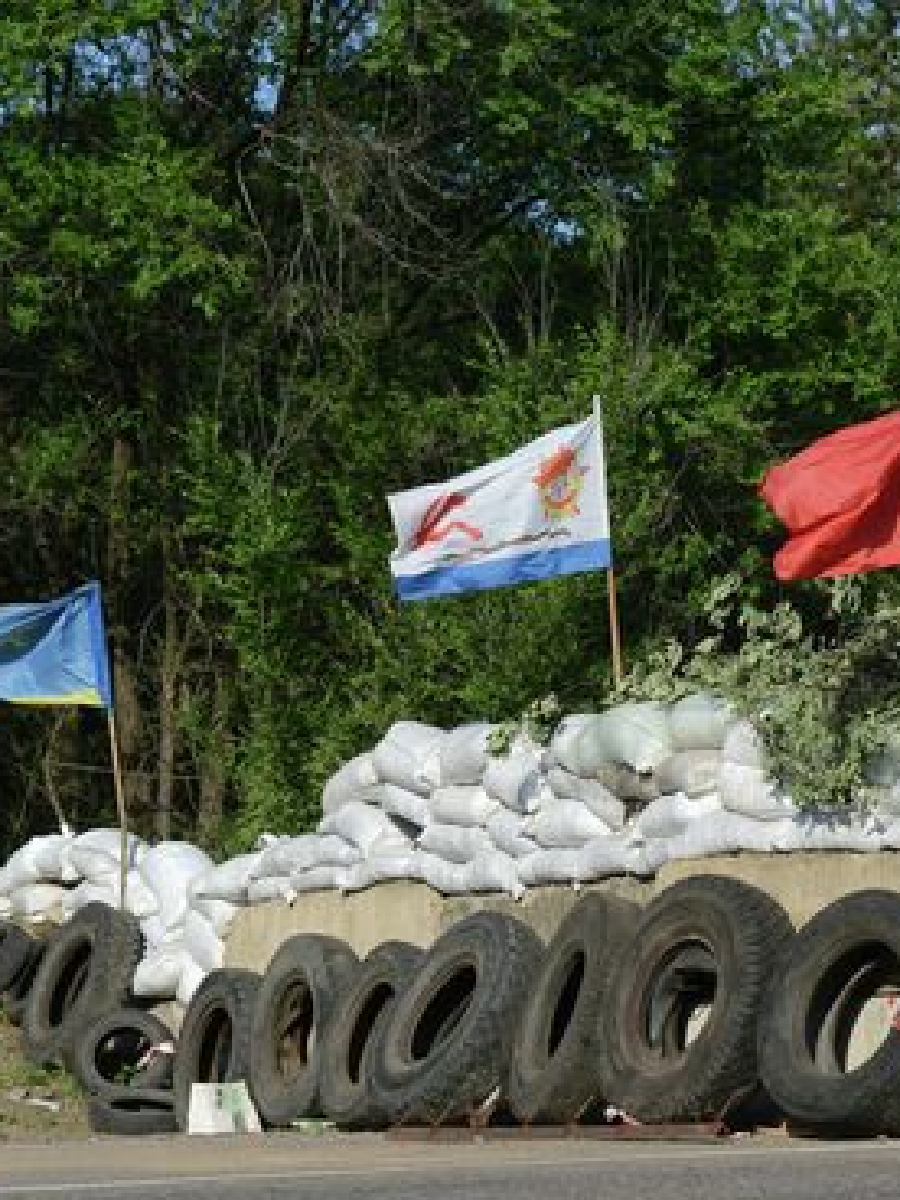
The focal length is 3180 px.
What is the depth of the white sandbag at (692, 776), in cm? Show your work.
Endpoints: (655, 775), (719, 775)
Real size ~ 34.2 cm
Size in pixels = 719 - 655 = 64 px
Distance from the camera = focal length * real size / size in pixels = 3180 * 34.2 / 64 = 1699.3 cm
